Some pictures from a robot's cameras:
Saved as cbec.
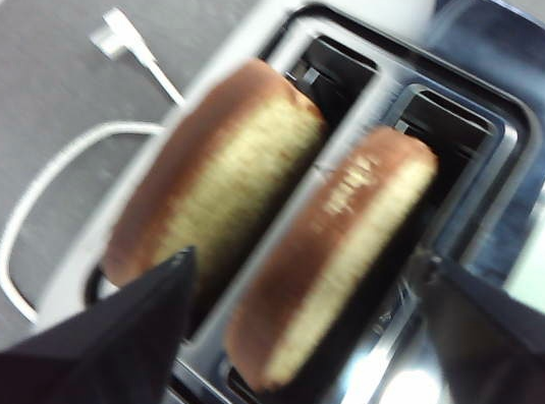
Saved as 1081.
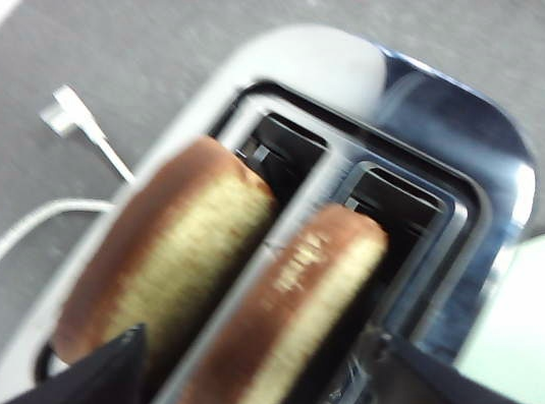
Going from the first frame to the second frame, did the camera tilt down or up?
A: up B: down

A

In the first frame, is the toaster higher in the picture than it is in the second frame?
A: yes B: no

A

